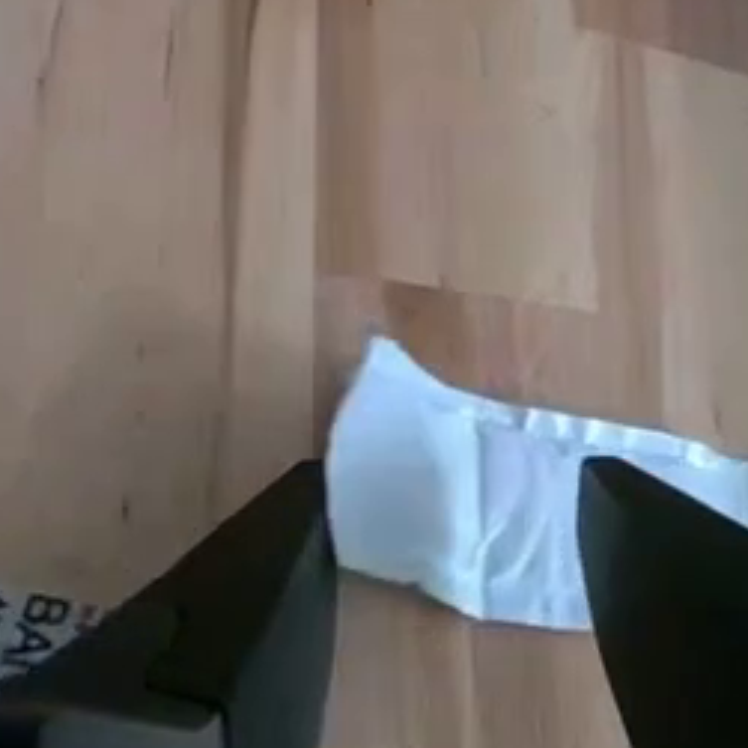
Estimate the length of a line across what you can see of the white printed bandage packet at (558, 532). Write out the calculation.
Actual size ≈ 2.8 cm
Edges: (532, 624), (592, 418)
Size in the image = √((592 − 532)² + (624 − 418)²) = 215 px
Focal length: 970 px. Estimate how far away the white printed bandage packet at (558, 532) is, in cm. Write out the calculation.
Distance = focal length × actual size / size in the image = 970 × 2.8 / 215 = 12.6 cm
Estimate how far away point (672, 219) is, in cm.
15.2
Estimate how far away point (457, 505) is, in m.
0.12
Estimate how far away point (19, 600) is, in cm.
9.5
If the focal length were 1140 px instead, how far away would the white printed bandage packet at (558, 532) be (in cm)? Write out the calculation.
Distance = focal length × actual size / size in the image = 1140 × 2.8 / 215 = 14.8 cm
